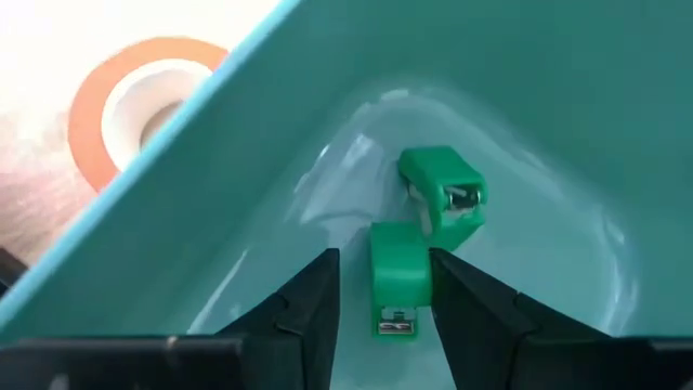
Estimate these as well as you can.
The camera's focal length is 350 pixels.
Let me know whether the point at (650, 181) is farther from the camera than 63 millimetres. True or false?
true
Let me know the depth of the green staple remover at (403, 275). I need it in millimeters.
98 millimetres
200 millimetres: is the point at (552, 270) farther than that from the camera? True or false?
false
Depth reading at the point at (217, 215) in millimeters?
102 millimetres
